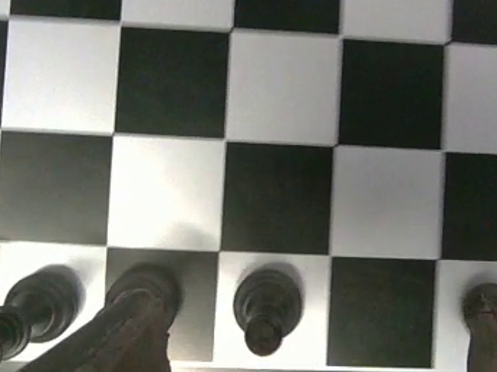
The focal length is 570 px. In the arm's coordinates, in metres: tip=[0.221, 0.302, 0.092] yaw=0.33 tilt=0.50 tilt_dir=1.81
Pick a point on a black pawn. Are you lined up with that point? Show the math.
Black pawn: pixel (267, 296)
Going straight down, the gripper lands at: (314, 259)
Error right in the picture ≈ -0.012 m
Error up in the picture ≈ -0.007 m
Picture right, in the arm's axes = (cos(yaw), sin(yaw)) = (cos(0.33), sin(0.33)) = (0.946, 0.324)
Picture up, in the arm's axes = (-sin(yaw), cos(yaw)) = (-0.324, 0.946)
Move = error right · picture right + error up · picture up = -0.012 · (0.946, 0.324) + (-0.007) · (-0.324, 0.946) = (-0.009, -0.011) m
Goal = tip + move = (0.221, 0.302) + (-0.009, -0.011) = (0.212, 0.291) m
Distance to move = √((-0.009)² + (-0.011)²) = 0.014 m
Lined up (within 0.02 m)? 0.014 < 0.02, so yes
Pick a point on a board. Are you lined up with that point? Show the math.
Board: pixel (217, 33)
Going straight down, the gripper lands at: (314, 259)
Error right in the picture ≈ -0.029 m
Error up in the picture ≈ 0.065 m
Picture right, in the arm's axes = (cos(yaw), sin(yaw)) = (cos(0.33), sin(0.33)) = (0.946, 0.324)
Picture up, in the arm's axes = (-sin(yaw), cos(yaw)) = (-0.324, 0.946)
Move = error right · picture right + error up · picture up = -0.029 · (0.946, 0.324) + 0.065 · (-0.324, 0.946) = (-0.048, 0.052) m
Goal = tip + move = (0.221, 0.302) + (-0.048, 0.052) = (0.173, 0.354) m
Distance to move = √((-0.048)² + 0.052²) = 0.071 m
Lined up (within 0.02 m)? 0.071 ≥ 0.02, so no
